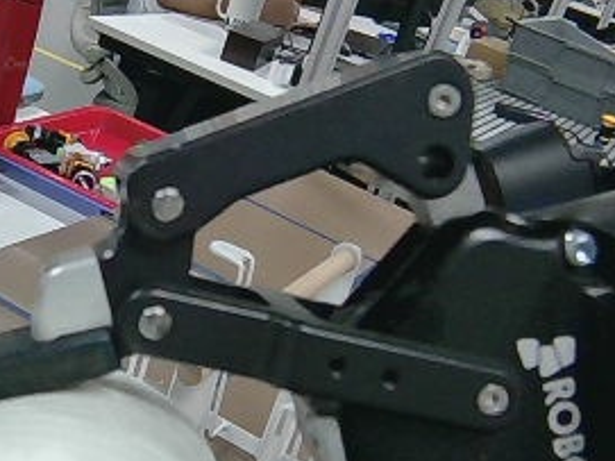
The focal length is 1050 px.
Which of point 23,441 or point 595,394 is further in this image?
point 595,394

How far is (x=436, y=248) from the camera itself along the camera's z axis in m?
0.184

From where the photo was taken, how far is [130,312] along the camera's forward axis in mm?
167

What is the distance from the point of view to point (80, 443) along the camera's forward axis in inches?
5.94

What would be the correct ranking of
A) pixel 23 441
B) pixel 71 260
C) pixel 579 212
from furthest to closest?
pixel 579 212, pixel 71 260, pixel 23 441

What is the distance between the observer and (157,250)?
169 millimetres

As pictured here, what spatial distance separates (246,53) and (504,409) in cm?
209.2

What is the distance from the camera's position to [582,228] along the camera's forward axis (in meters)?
0.186

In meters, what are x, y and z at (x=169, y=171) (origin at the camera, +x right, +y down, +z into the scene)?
(-0.022, -0.009, 0.166)

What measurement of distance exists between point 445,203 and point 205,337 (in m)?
0.048

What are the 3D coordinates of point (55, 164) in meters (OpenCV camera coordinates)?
(-0.310, -0.082, 1.275)

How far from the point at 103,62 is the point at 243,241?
4.768 feet

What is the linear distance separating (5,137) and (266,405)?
0.629 m

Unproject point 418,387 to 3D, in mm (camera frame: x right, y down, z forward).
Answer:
(18, 26, 175)

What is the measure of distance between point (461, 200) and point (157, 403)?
66 mm

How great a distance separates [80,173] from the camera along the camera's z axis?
1.271 meters

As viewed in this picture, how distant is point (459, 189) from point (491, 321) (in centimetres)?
2.3

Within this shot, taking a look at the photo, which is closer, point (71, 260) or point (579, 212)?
point (71, 260)

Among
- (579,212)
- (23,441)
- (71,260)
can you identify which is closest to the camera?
(23,441)

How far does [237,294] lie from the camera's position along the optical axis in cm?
18.1

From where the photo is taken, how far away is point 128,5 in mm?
2676

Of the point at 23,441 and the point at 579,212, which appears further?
the point at 579,212

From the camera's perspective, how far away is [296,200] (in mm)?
1305
